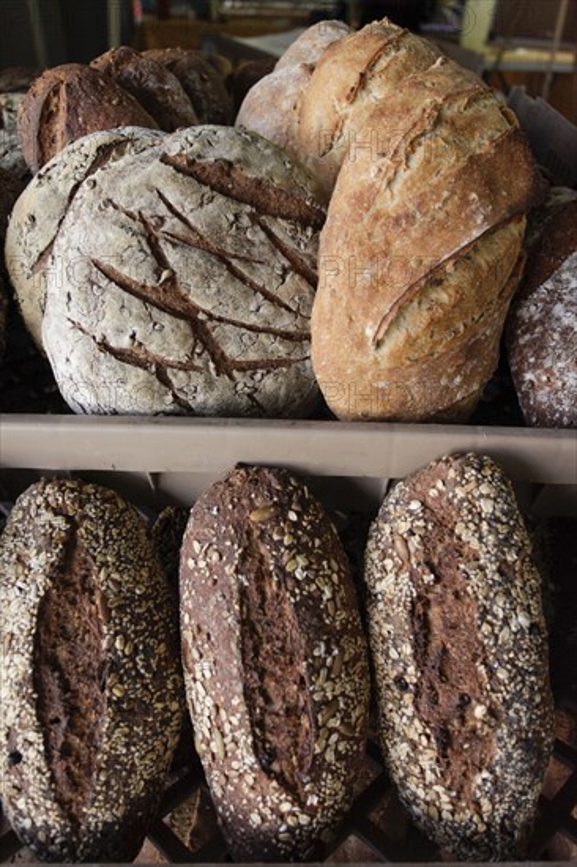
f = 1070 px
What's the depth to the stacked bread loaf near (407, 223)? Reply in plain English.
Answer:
The estimated depth of the stacked bread loaf near (407, 223) from the camera is 27.7 inches.
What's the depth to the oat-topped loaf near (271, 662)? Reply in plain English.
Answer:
The estimated depth of the oat-topped loaf near (271, 662) from the camera is 27.5 inches.
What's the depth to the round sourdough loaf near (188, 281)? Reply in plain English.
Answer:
The estimated depth of the round sourdough loaf near (188, 281) from the camera is 29.4 inches.
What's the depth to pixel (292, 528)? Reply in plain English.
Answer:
The estimated depth of pixel (292, 528) from the camera is 28.3 inches.
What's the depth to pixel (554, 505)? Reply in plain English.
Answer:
The estimated depth of pixel (554, 505) from the camera is 31.5 inches.
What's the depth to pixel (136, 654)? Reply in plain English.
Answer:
The estimated depth of pixel (136, 654) from the camera is 28.3 inches.
